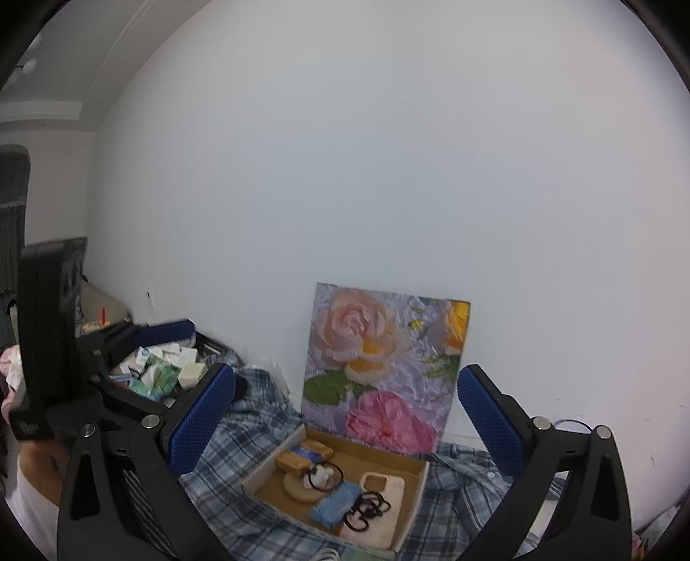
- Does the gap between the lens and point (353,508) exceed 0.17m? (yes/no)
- Yes.
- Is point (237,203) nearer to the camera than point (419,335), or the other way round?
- That would be point (419,335).
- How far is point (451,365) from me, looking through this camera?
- Close to 0.397m.
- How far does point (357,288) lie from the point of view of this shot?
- It's 0.485m away.
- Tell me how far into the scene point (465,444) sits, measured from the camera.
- I'd say 0.416m.
